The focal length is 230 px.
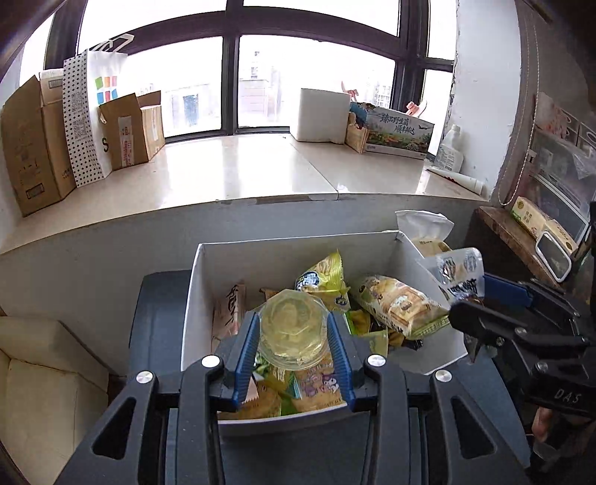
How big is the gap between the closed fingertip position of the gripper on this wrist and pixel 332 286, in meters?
0.14

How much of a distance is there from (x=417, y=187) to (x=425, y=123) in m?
0.39

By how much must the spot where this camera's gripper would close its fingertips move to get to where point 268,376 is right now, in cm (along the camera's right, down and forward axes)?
(-2.4, 7.2, 5.8)

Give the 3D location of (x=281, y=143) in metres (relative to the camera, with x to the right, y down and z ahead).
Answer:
(-0.039, -0.349, 0.630)

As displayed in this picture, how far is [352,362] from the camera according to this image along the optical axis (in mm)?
80

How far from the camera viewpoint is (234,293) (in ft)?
0.98

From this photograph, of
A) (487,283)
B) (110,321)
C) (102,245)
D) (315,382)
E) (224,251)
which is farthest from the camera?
(110,321)

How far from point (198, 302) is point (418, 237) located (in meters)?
0.36

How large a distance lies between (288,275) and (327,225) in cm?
14.1

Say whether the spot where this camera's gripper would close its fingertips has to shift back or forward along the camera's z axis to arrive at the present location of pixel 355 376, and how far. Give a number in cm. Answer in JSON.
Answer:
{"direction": "back", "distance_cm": 5.7}

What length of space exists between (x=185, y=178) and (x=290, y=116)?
0.58 meters

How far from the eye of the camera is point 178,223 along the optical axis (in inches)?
13.14

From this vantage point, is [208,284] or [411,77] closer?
[208,284]

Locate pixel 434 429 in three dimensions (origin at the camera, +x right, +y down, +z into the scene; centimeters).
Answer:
(4.4, 5.4, 4.7)

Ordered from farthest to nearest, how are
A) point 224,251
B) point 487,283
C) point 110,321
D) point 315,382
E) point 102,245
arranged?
point 110,321 → point 102,245 → point 224,251 → point 315,382 → point 487,283

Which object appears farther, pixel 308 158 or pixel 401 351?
pixel 308 158

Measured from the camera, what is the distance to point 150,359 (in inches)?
10.11

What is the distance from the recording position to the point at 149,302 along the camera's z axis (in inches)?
13.06

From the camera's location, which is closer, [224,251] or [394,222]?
[224,251]

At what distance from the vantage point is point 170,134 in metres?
0.68

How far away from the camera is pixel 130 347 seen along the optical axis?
0.27 m

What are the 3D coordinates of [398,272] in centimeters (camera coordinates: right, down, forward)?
(16.2, 2.2, 33.3)

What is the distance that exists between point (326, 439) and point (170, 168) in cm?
58.9

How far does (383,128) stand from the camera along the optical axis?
1.972ft

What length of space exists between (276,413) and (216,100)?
0.90 m

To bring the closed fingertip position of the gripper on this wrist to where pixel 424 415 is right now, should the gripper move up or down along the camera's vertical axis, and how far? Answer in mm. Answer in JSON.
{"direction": "down", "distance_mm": 23}

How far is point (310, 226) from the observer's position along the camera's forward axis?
0.41 metres
